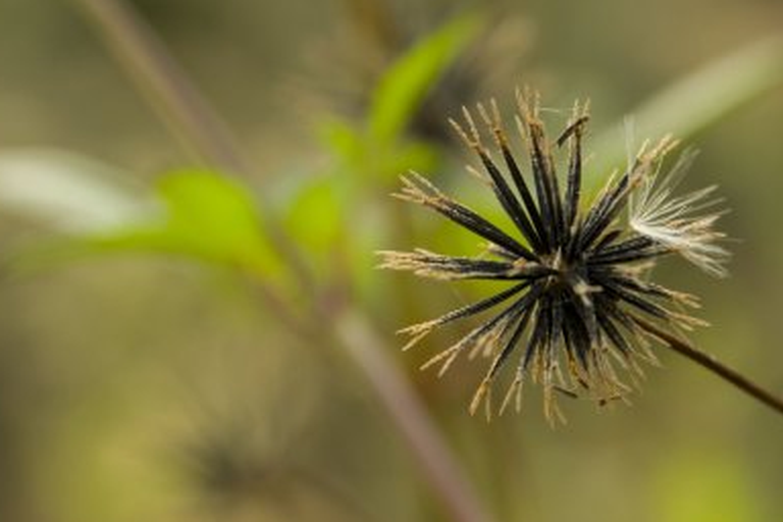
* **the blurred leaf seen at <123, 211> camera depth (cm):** 21
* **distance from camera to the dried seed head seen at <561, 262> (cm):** 13
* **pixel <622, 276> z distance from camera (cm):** 13
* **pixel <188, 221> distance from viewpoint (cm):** 18
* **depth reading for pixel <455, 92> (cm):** 23
